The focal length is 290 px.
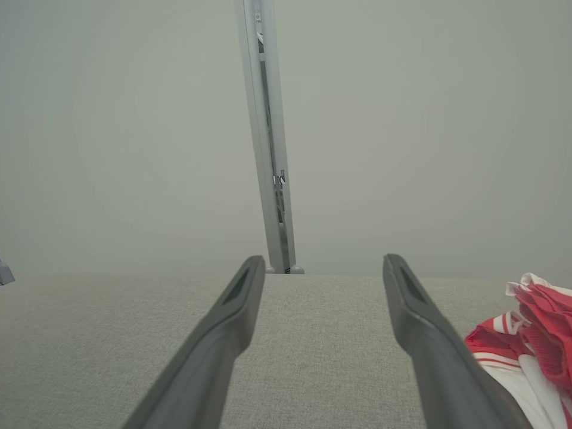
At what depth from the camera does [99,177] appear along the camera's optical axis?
0.773m

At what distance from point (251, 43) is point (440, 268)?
62.8cm

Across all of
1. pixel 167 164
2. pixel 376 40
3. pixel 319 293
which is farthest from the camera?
pixel 167 164

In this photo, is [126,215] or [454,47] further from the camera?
[126,215]

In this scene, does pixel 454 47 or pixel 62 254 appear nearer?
pixel 454 47

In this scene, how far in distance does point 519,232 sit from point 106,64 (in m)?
0.974

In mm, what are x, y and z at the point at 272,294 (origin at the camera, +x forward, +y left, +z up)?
(424, 19, -115)

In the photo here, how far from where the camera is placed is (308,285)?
1.439 feet

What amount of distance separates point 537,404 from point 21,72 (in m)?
1.087

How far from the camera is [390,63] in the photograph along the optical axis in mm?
539

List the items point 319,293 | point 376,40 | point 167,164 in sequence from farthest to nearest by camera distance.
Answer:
point 167,164 → point 376,40 → point 319,293

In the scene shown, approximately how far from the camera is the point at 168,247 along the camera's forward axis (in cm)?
79.6

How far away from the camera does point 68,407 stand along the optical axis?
0.277 metres

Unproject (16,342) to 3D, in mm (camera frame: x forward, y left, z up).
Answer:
(392, 343, -164)

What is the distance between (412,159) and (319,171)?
196 mm

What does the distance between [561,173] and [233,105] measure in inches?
26.69

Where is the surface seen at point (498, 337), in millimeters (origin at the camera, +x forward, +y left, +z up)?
(252, -199, -117)

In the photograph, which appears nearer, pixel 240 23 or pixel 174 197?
pixel 240 23

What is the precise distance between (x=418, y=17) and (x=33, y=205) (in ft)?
3.475

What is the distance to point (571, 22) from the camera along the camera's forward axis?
43.0cm

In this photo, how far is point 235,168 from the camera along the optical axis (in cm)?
67.4

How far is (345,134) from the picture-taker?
0.598 meters

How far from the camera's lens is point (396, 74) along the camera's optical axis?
21.35 inches
